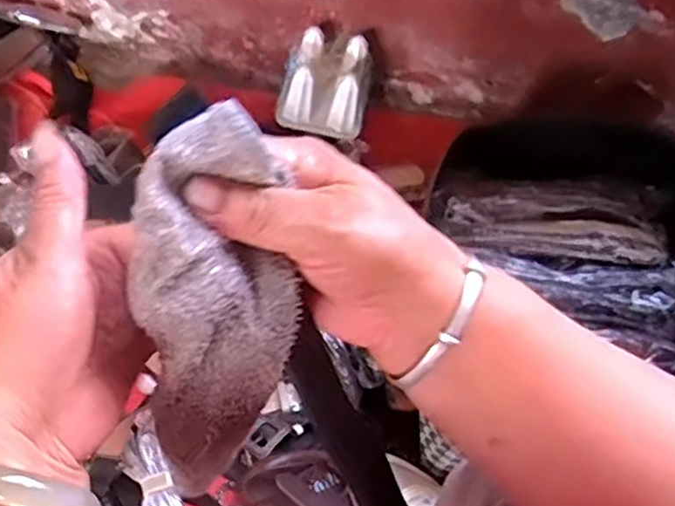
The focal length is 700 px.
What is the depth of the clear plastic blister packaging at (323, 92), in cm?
98.4
